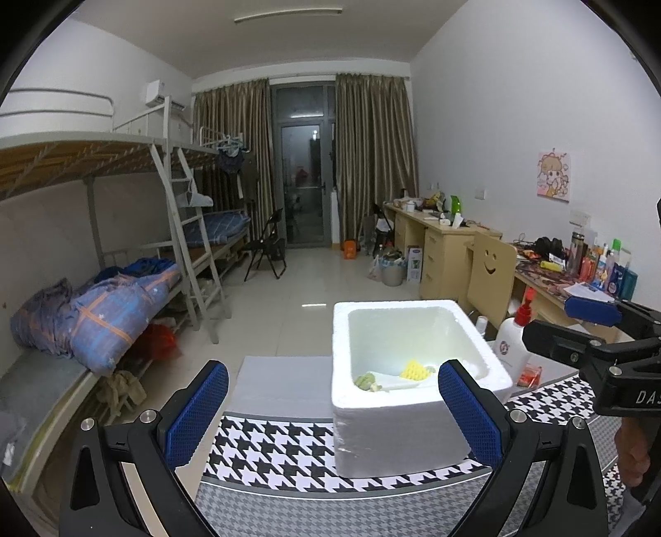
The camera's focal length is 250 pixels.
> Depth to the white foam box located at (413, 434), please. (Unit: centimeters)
20.4 cm
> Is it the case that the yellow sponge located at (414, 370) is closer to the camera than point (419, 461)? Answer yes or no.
no
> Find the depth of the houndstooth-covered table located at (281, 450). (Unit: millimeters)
292 mm
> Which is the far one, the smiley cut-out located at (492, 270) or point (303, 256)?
point (303, 256)
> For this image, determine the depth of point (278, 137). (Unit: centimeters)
323.6 cm
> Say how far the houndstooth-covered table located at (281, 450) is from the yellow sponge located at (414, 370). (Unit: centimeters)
21.3 cm
